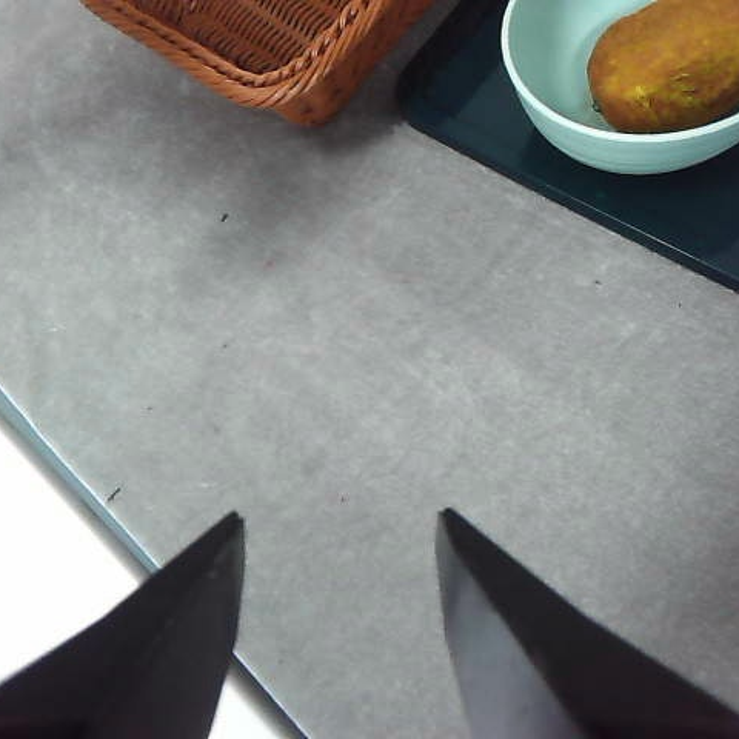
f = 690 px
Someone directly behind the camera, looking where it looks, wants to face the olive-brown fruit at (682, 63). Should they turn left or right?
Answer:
right
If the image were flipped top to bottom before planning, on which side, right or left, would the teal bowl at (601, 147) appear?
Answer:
right
